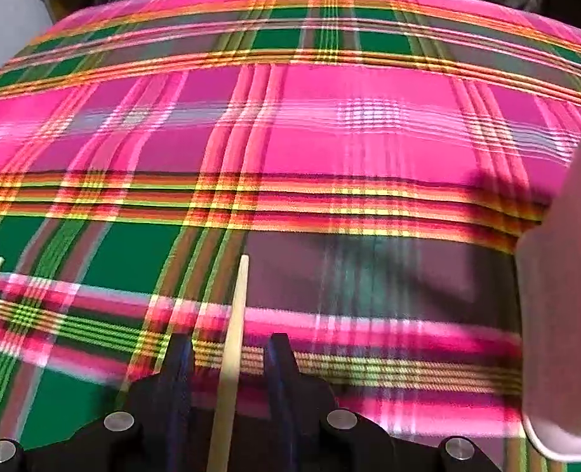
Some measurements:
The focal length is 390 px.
1. Let me know whether the surface at x=423, y=297 is farther from the camera than 0.3 meters. (Y/N)
N
2. From the camera's point of view, is the surface at x=247, y=74 or the surface at x=235, y=155 farther away?
the surface at x=247, y=74
3. For the log: distance between the surface at x=235, y=453 and the surface at x=423, y=297?
0.085 meters
